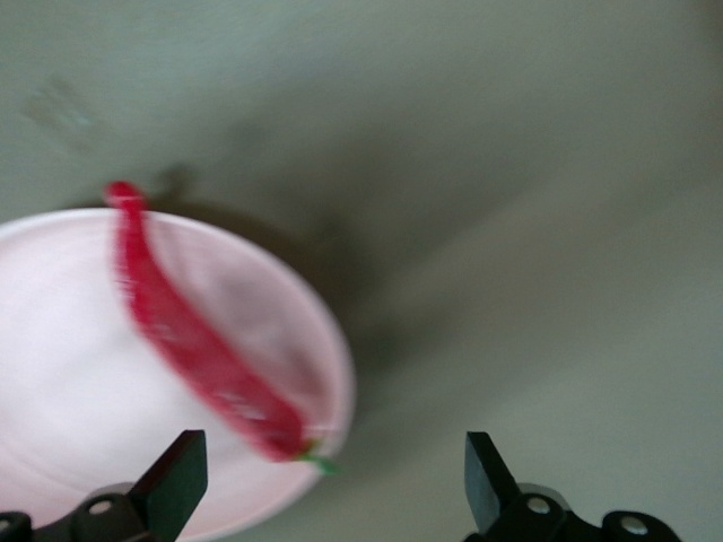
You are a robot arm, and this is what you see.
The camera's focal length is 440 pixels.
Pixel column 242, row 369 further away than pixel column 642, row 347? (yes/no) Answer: No
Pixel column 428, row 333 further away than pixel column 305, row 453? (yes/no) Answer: Yes
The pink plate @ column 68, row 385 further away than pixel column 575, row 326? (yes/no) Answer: No
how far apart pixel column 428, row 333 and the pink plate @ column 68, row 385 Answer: 0.194 metres
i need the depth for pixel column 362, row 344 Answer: 0.250 metres
